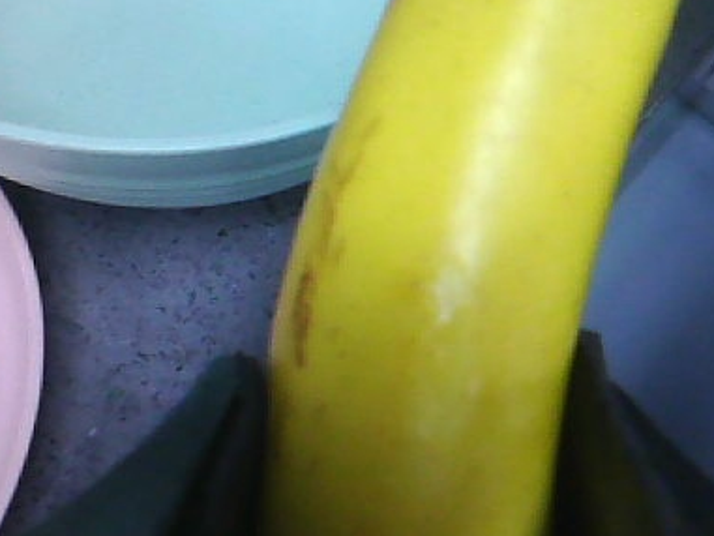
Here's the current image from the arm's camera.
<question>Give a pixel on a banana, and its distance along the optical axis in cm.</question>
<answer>(x=463, y=252), 10.2 centimetres</answer>
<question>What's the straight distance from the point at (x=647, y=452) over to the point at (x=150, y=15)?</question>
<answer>Straight line: 24.2 centimetres.</answer>
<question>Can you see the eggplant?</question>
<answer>Nope.</answer>
